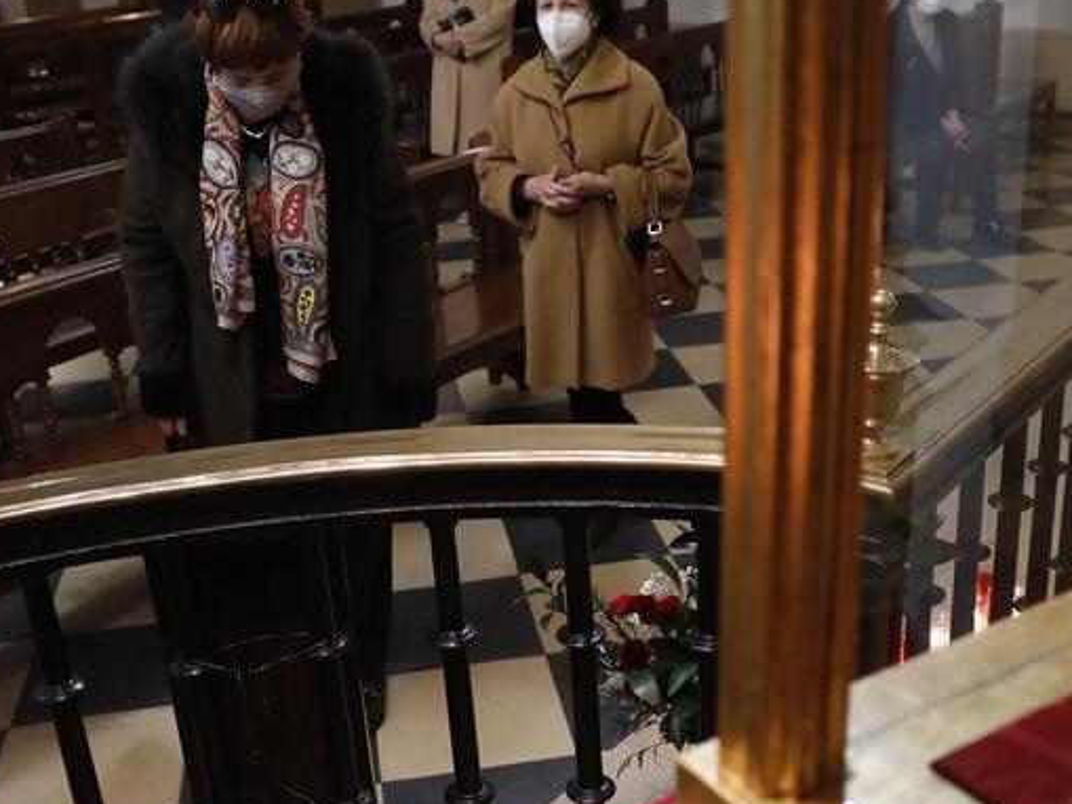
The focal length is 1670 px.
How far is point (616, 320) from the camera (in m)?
2.966
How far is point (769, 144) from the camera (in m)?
0.648
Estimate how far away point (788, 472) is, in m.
0.710
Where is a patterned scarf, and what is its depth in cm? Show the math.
Location: (281, 230)
Edges: (211, 78), (302, 382)
Apparent size = sqrt((302 - 211)^2 + (382 - 78)^2) = 317 px
Actual size: about 41.0 cm
Depth = focal length * actual size / apparent size = 1670 * 41.0 / 317 = 216.0 cm
